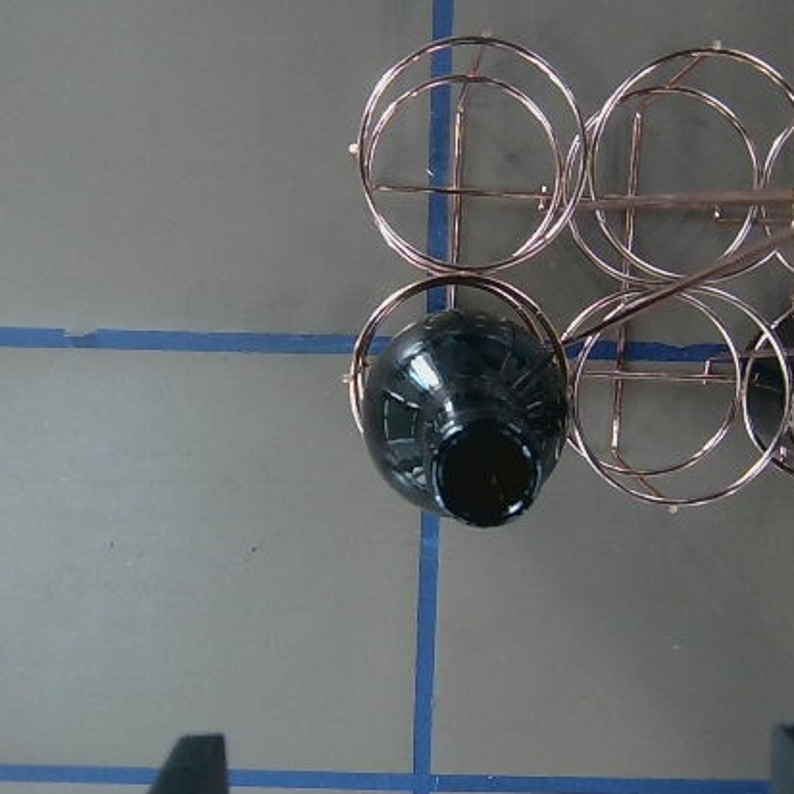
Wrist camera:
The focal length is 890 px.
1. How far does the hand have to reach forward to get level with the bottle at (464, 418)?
0.055 m.
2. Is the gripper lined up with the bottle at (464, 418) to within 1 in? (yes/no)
No.
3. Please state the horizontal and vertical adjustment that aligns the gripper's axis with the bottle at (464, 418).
Left: 0.004 m, up: 0.054 m.
